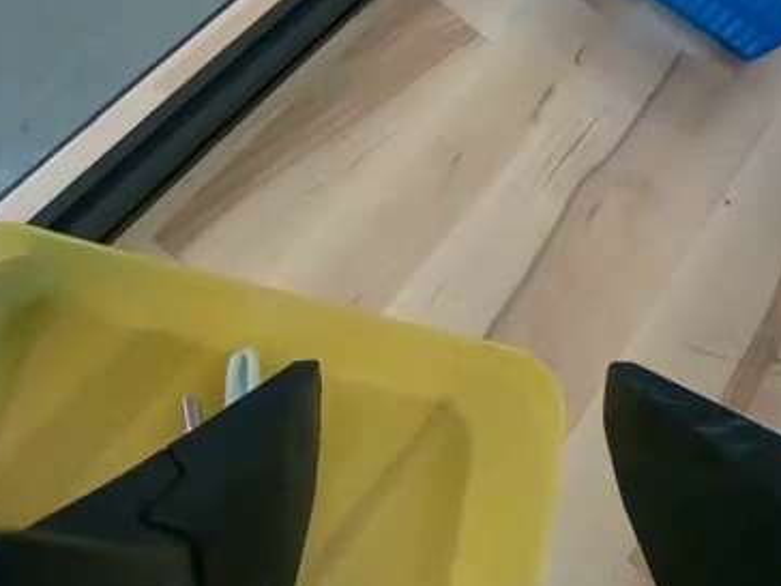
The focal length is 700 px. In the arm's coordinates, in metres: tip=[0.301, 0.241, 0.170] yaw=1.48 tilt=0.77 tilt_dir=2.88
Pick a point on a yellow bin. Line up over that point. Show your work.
Yellow bin: pixel (61, 338)
Spot straight below the gripper: (363, 495)
Error right in the image: about -0.112 m
Error up in the image: about 0.051 m
Image right, in the arm's axes = (cos(yaw), sin(yaw)) = (cos(1.48), sin(1.48)) = (0.091, 0.996)
Image up, in the arm's axes = (-sin(yaw), cos(yaw)) = (-0.996, 0.091)
Move = error right * image right + error up * image up = -0.112 * (0.091, 0.996) + 0.051 * (-0.996, 0.091) = (-0.061, -0.107) m
New position = tip + move = (0.301, 0.241) + (-0.061, -0.107) = (0.240, 0.134) m
Length of the move = sqrt((-0.061)^2 + (-0.107)^2) = 0.123 m
Already lined up (within 0.02 m)? 0.123 >= 0.02, so no
